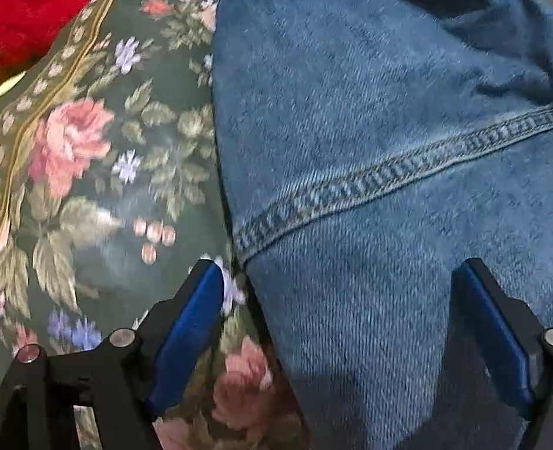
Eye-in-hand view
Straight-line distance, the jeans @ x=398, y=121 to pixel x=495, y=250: 6 cm.
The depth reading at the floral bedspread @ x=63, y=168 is 15 cm.
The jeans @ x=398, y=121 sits 12 cm from the camera.
